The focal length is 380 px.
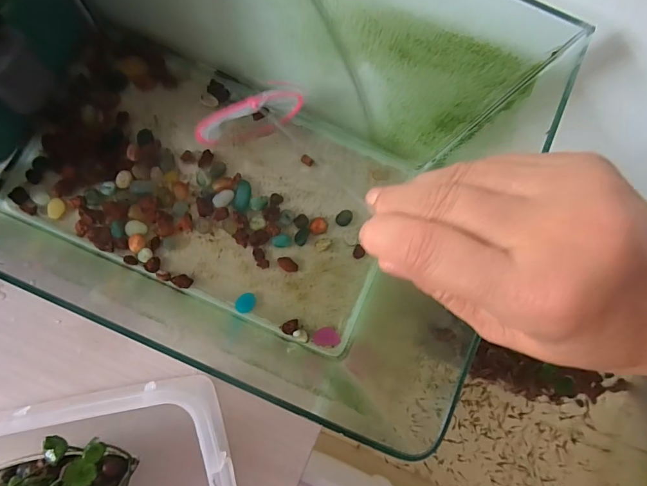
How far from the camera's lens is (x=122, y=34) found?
416 millimetres

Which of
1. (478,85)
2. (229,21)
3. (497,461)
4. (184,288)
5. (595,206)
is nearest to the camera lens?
(595,206)

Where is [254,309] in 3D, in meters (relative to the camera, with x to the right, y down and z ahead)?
(-0.075, 0.072, 0.404)

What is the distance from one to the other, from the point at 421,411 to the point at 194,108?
0.522 metres

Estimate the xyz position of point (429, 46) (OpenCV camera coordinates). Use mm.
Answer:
(70, -131, 258)

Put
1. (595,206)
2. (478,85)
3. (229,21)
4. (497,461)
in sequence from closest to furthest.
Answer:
(595,206) → (478,85) → (229,21) → (497,461)

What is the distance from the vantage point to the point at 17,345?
0.378 meters

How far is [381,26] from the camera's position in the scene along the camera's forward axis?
258mm

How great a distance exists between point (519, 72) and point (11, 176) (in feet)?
1.551

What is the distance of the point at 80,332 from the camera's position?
39.8cm

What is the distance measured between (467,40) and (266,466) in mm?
416

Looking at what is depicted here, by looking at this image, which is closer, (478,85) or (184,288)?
(478,85)

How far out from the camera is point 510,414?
1.869 ft

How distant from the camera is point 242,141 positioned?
1.388ft

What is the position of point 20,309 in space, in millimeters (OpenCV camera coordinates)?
(-323, 71, 385)

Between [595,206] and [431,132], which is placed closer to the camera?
[595,206]

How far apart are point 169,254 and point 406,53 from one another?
0.967 ft

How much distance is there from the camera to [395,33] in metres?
0.260

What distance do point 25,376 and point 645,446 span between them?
0.831 m

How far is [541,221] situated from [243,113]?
0.979ft

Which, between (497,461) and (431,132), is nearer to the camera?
(431,132)

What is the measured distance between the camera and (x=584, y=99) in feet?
0.880

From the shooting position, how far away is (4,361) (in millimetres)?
372
